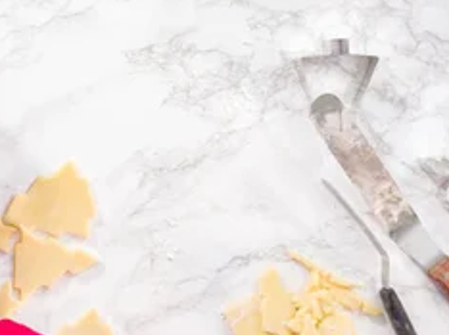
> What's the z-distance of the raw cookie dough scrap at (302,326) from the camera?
around 1.29 m
